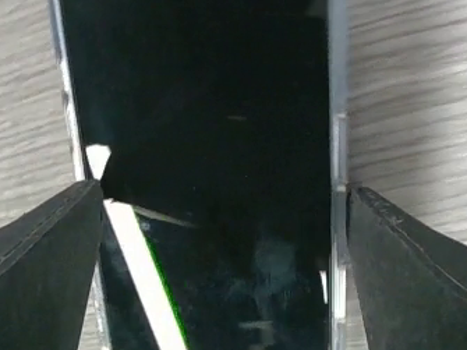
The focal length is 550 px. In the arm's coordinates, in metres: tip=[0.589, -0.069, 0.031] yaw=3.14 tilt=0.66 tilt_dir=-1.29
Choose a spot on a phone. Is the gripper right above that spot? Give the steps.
Phone: pixel (202, 116)
Where the gripper would land: (220, 196)
Error right in the picture ≈ -0.004 m
Error up in the picture ≈ 0.023 m
Picture right, in the arm's axes = (cos(yaw), sin(yaw)) = (cos(3.14), sin(3.14)) = (-1.000, 0.002)
Picture up, in the arm's axes = (-sin(yaw), cos(yaw)) = (-0.002, -1.000)
Move = error right · picture right + error up · picture up = -0.004 · (-1.000, 0.002) + 0.023 · (-0.002, -1.000) = (0.004, -0.023) m
Goal = tip + move = (0.589, -0.069) + (0.004, -0.023) = (0.593, -0.092) m
Distance to move = √(0.004² + (-0.023)²) = 0.023 m
Lined up (within 0.02 m)? 0.023 ≥ 0.02, so no
